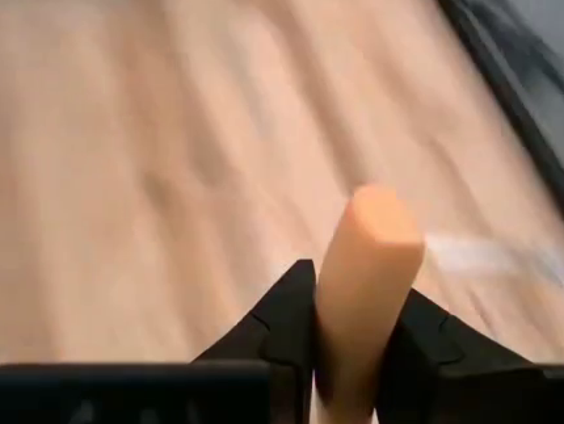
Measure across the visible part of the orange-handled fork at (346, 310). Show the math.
Physical size ≈ 1.6 cm
Endpoints: (313, 300), (394, 326)
Size in the image = √((394 − 313)² + (326 − 300)²) = 85 px
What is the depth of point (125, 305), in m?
0.332
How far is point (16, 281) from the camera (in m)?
0.325
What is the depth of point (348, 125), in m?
0.436
